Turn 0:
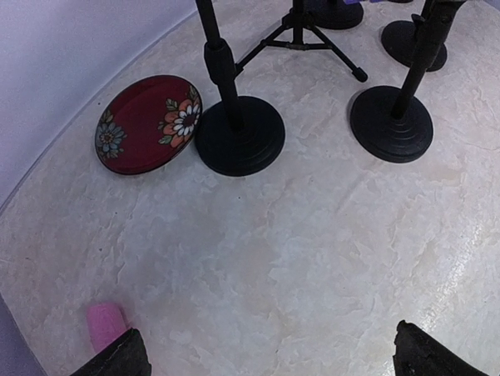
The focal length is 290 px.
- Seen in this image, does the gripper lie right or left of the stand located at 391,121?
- Left
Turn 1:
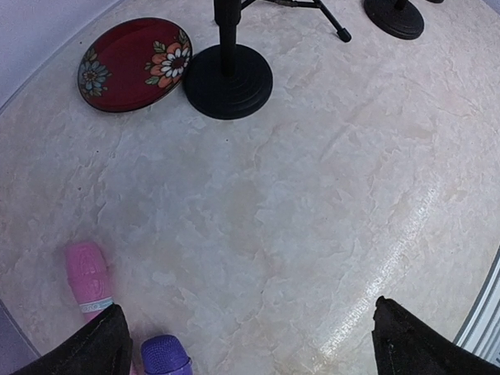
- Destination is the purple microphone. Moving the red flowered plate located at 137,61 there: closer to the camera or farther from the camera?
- Closer
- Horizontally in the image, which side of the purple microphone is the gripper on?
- Right
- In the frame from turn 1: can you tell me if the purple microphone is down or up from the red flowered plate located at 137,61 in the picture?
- Down
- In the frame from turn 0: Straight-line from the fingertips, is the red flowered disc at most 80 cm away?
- Yes
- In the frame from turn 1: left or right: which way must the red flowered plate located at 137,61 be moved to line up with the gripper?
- Right
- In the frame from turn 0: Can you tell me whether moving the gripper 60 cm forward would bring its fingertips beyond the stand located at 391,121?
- Yes
